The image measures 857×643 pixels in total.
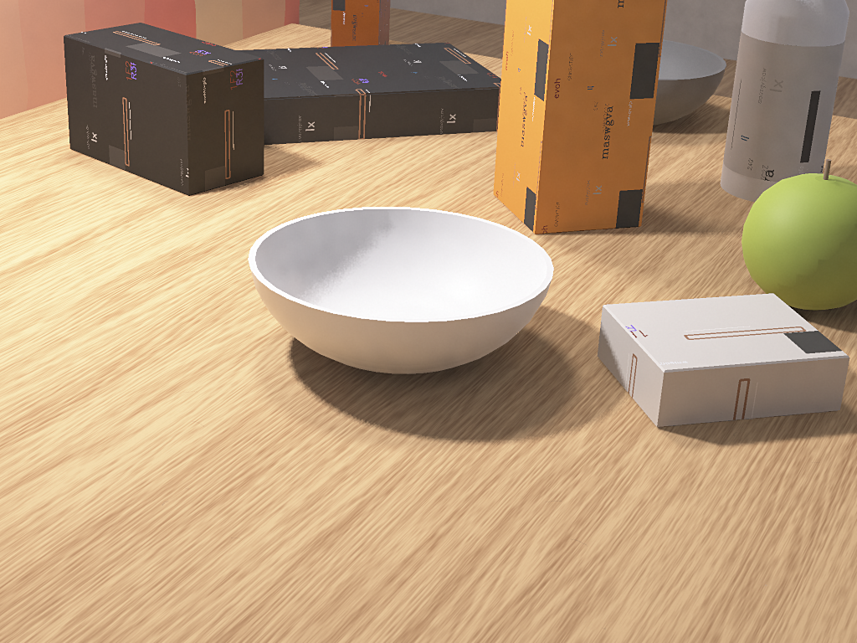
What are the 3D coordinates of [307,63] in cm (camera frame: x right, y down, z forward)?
(-8.6, -18.4, 101.9)

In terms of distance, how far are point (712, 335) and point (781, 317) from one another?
4.2 cm

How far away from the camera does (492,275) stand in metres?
0.699

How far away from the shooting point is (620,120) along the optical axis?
80.2cm

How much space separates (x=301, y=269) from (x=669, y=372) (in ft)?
0.637

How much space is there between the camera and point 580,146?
31.53 inches

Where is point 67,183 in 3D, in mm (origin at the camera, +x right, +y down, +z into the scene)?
(-217, -83, 857)

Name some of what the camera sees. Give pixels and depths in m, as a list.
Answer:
- book (375, 93): 0.957 m
- bowl (400, 285): 0.712 m

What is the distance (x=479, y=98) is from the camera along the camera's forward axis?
3.225ft

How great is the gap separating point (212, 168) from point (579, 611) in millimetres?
451

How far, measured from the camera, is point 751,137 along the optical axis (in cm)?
87.4

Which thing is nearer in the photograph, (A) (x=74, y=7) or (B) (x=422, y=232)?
(B) (x=422, y=232)

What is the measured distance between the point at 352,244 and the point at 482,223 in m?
0.066

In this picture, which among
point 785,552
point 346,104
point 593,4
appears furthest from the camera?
point 346,104

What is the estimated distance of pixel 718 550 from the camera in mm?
526

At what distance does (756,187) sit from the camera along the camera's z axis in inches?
34.72

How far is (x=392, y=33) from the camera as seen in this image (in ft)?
13.780
